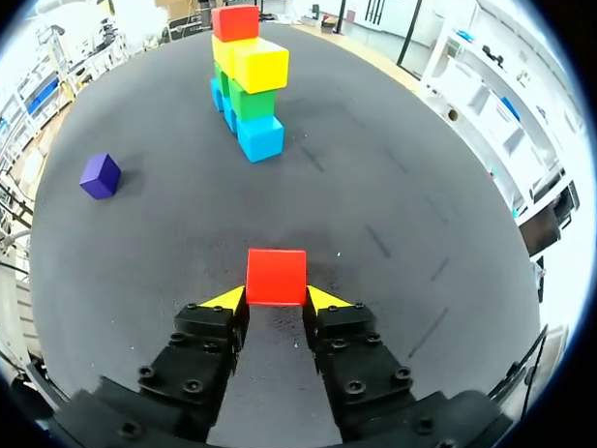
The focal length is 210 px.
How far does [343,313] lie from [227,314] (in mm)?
44

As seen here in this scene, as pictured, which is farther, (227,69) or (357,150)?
(357,150)

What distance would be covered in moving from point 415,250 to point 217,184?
0.170 metres

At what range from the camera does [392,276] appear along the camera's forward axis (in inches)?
5.46

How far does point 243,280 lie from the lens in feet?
0.410

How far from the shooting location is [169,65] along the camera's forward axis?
0.244 metres

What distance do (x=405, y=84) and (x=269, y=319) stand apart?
3.111 m

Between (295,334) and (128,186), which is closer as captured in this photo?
(295,334)

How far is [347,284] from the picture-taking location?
132 millimetres

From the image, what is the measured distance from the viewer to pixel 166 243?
0.125m

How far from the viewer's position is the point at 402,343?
0.387 ft

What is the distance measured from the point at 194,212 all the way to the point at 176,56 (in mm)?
412

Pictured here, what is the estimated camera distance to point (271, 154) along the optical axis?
165 millimetres

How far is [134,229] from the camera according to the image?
124 millimetres

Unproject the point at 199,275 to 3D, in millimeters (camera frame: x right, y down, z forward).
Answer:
(-65, 35, 121)

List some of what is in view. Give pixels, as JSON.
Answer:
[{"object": "purple cube", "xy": [99, 176]}]

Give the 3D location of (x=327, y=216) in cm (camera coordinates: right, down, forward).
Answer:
(2.2, -0.6, 15.1)

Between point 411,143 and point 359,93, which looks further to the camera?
point 359,93
